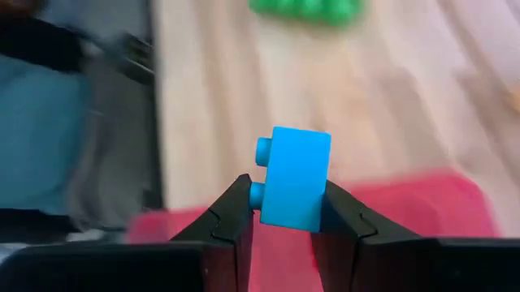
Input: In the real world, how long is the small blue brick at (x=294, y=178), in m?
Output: 0.034 metres
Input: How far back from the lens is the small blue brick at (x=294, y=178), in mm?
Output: 91 millimetres
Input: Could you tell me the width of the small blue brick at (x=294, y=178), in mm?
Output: 21 millimetres
